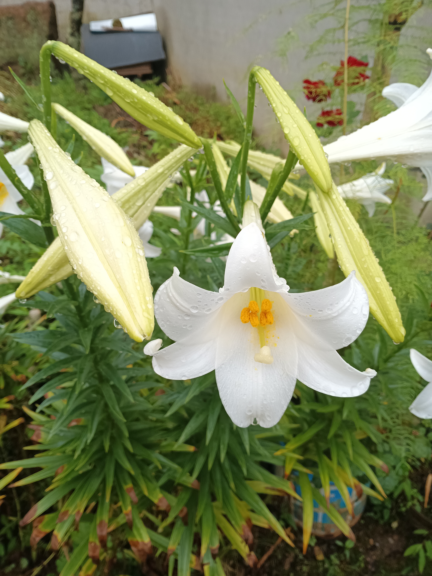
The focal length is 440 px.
**Could you tell me whether the lily petal located at (333, 311) would fit into a gap 5 cm wide? Format: JSON**
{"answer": true}

**Where along the depth axis is the curved stem located at (247, 136), counting from the camera in centimeters? A rough figure will do. Format: JSON**
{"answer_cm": 32}

**How far away does the lily petal located at (333, 311) sit from the point where this was shot in centimeters? A rough figure will do. Format: JSON**
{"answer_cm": 27}

